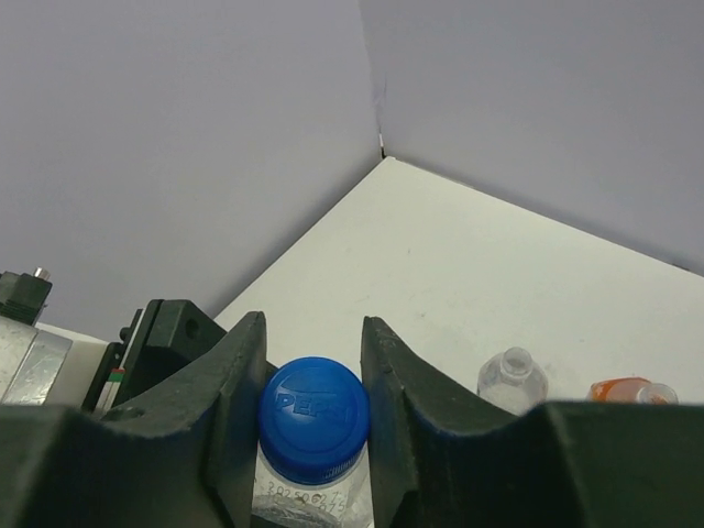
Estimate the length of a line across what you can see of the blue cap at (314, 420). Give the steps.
Actual size ≈ 2.9 cm
Edge pixels: (314, 358), (314, 484)
Size in pixels = 484 − 358 = 126 px
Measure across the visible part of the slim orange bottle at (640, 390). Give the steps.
Actual size ≈ 8.1 cm
Edge pixels: (590, 390), (672, 390)
Size in pixels = 672 − 590 = 82 px
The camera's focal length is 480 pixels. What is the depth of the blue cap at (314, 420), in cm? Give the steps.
Distance from the camera = focal length × actual size / size in pixels = 480 × 2.9 / 126 = 11.0 cm
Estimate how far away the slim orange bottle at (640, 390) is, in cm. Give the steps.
Distance from the camera = focal length × actual size / size in pixels = 480 × 8.1 / 82 = 47.4 cm
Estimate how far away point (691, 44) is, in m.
0.51
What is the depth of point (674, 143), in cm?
59.5
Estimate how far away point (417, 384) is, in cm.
8.9
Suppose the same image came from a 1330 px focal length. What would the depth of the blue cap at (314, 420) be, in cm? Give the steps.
Distance from the camera = focal length × actual size / size in pixels = 1330 × 2.9 / 126 = 30.6 cm
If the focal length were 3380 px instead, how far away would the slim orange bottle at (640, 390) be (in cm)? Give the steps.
Distance from the camera = focal length × actual size / size in pixels = 3380 × 8.1 / 82 = 333.9 cm
